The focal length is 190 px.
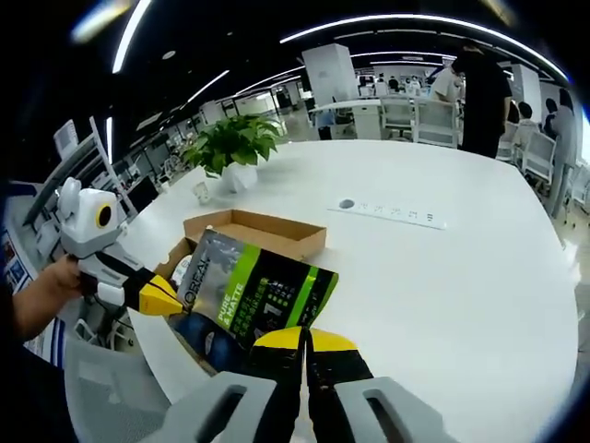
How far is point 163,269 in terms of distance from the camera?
14.48 inches

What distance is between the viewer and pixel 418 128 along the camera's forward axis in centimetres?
153.8

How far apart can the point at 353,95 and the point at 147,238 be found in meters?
5.46

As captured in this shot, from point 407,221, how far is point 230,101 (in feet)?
23.04

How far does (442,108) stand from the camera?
1.22m

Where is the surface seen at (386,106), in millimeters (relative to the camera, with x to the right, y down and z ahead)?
(1243, -1963, 2253)

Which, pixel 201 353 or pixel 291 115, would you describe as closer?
pixel 201 353

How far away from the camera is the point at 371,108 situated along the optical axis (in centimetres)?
235.0

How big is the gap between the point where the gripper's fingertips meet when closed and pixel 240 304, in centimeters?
6.4

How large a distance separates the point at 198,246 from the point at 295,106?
21.723ft

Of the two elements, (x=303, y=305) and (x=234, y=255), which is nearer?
(x=303, y=305)

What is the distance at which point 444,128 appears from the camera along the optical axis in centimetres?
135.4

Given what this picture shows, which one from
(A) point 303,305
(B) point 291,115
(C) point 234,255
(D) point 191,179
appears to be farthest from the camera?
(B) point 291,115

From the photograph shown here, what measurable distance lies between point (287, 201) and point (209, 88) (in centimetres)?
673.0

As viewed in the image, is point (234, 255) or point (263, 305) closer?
point (263, 305)

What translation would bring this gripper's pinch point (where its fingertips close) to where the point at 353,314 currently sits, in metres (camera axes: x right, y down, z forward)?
(0.064, 0.062, 0.148)

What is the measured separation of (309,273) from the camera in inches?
5.21

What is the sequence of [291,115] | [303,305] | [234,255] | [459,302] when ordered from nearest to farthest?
1. [303,305]
2. [234,255]
3. [459,302]
4. [291,115]

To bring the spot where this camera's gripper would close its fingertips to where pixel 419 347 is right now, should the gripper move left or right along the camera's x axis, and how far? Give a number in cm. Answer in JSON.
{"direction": "right", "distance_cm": 15.0}

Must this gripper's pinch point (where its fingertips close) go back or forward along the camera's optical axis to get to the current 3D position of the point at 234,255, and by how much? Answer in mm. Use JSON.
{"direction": "forward", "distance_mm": 34}

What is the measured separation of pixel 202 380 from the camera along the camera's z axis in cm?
23.0

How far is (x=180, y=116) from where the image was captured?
4.68m

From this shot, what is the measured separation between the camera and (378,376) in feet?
0.64

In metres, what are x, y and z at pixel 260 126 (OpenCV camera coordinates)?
(-0.158, -0.400, 0.613)

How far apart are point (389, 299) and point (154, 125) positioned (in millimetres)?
7472

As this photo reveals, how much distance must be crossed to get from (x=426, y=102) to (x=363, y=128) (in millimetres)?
1464

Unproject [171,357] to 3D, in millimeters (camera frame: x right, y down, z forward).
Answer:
(-265, 242, 268)
